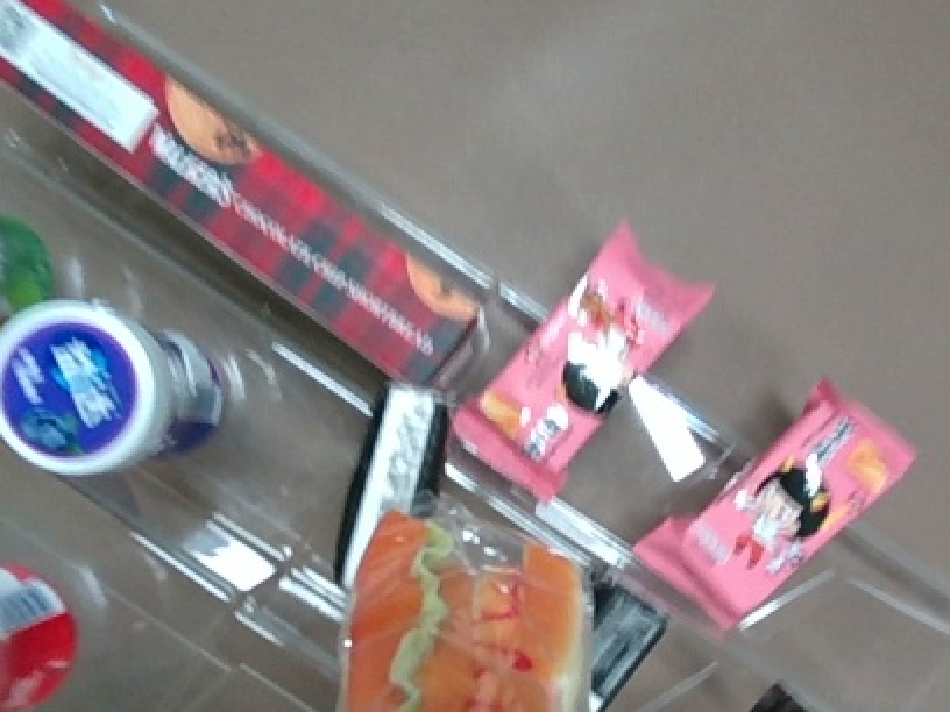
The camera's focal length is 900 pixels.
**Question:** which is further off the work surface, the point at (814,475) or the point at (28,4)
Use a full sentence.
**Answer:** Of the point at (814,475) and the point at (28,4), the point at (28,4) is higher.

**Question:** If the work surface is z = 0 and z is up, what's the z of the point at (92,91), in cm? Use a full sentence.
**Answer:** The point at (92,91) is 11 cm above the work surface.

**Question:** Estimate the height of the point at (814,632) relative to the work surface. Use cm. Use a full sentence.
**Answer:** Relative to the work surface, the height of the point at (814,632) is 0 cm.

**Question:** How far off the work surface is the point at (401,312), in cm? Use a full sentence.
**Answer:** Relative to the work surface, the height of the point at (401,312) is 11 cm.

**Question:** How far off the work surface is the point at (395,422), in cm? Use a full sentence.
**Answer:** Measured up from the work surface, the point at (395,422) is at 14 cm.

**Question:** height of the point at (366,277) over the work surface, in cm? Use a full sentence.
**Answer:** The point at (366,277) is 11 cm above the work surface.

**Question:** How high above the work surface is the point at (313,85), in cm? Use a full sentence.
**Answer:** Measured up from the work surface, the point at (313,85) is at 0 cm.

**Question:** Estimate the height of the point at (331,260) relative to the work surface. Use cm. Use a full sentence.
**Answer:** The point at (331,260) is 11 cm above the work surface.

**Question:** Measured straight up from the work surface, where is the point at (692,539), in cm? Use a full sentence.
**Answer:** The point at (692,539) is 6 cm above the work surface.

